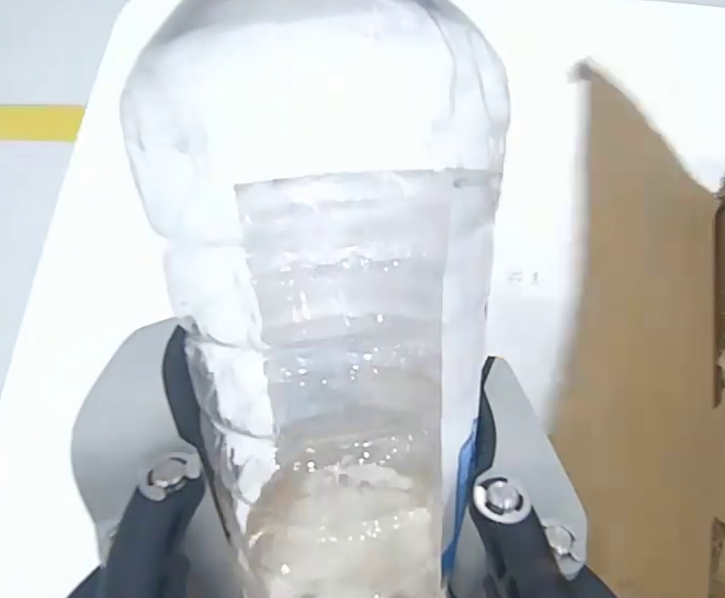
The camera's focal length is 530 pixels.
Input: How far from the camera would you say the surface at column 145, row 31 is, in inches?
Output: 21.0 inches
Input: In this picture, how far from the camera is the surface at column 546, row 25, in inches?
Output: 19.6 inches
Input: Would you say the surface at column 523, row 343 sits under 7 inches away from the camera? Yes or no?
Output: no
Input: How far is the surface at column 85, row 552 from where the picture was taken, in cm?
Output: 36.5 centimetres
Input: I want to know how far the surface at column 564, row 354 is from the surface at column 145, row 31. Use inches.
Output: 19.4 inches
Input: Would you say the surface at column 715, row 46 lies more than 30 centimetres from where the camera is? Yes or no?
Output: yes
